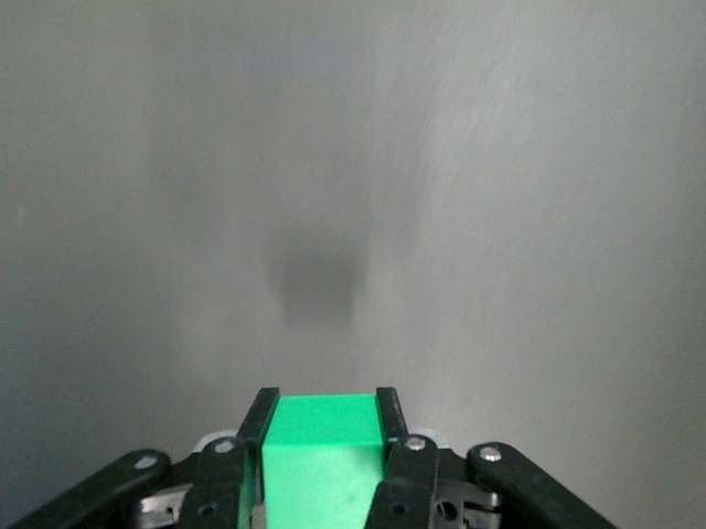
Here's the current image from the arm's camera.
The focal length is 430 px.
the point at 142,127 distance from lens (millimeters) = 220
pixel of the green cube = 320,457
